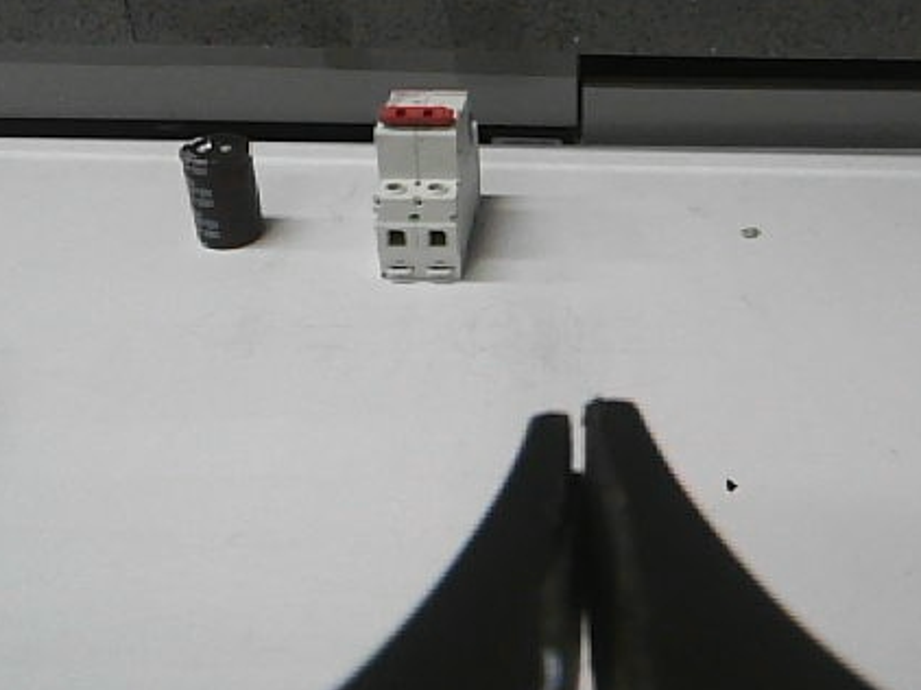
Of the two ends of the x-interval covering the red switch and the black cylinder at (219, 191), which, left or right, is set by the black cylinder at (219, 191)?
Left.
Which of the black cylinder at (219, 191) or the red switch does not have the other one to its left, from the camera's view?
The black cylinder.
